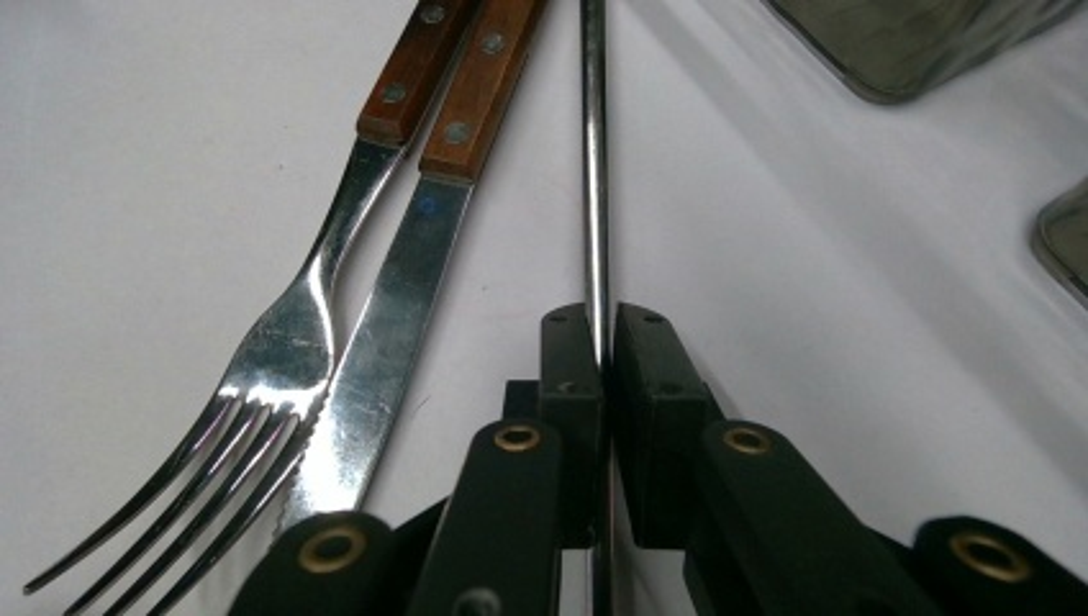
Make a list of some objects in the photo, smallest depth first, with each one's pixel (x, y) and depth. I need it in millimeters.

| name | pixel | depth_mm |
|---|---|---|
| knife with wooden handle | [322, 537] | 66 |
| fork with wooden handle | [263, 406] | 111 |

